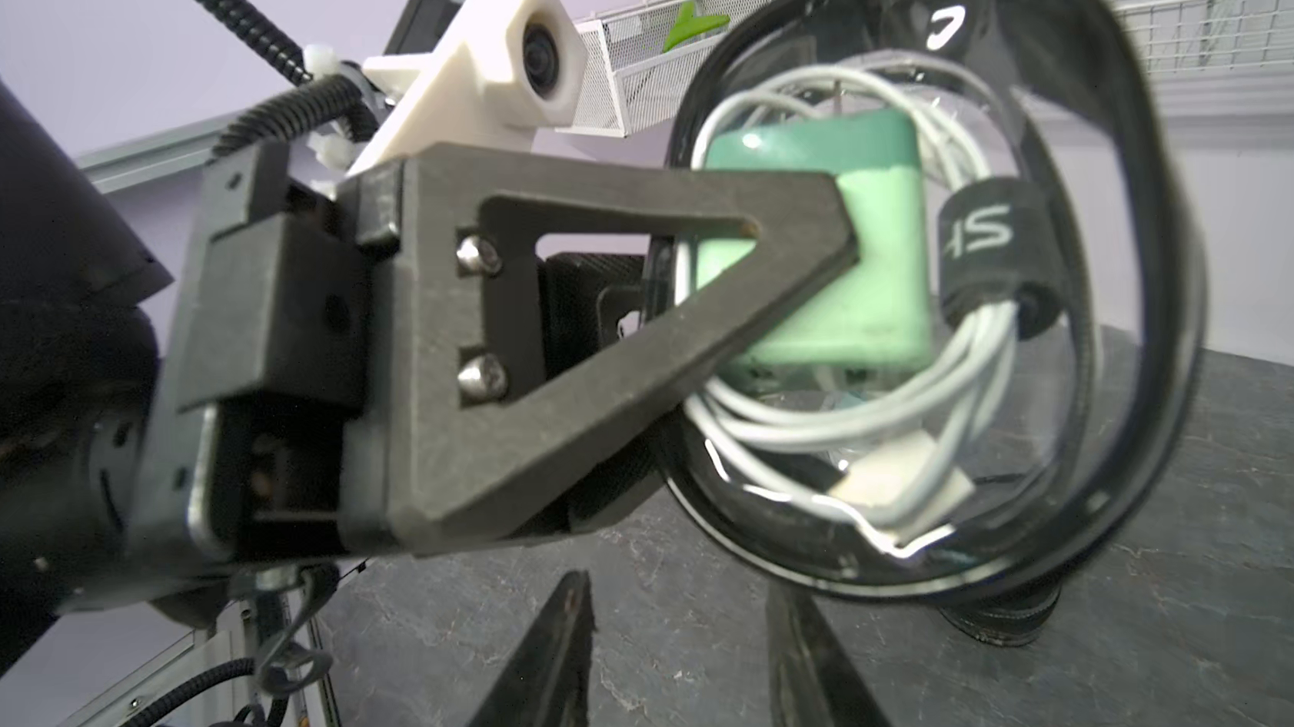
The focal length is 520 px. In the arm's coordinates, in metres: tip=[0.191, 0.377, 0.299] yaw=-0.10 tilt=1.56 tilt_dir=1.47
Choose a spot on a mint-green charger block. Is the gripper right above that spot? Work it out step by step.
Mint-green charger block: at (882, 309)
Where the gripper would land: (676, 605)
Error right in the image: about 0.044 m
Error up in the image: about 0.005 m
Image right, in the arm's axes = (cos(yaw), sin(yaw)) = (cos(-0.10), sin(-0.10)) = (0.995, -0.100)
Image up, in the arm's axes = (-sin(yaw), cos(yaw)) = (0.100, 0.995)
Move = error right * image right + error up * image up = 0.044 * (0.995, -0.100) + 0.005 * (0.100, 0.995) = (0.044, 0.001) m
Target = tip + move = (0.191, 0.377) + (0.044, 0.001) = (0.235, 0.378) m
Distance to move = sqrt(0.044^2 + 0.001^2) = 0.044 m
Lined up (within 0.02 m)? 0.044 >= 0.02, so no
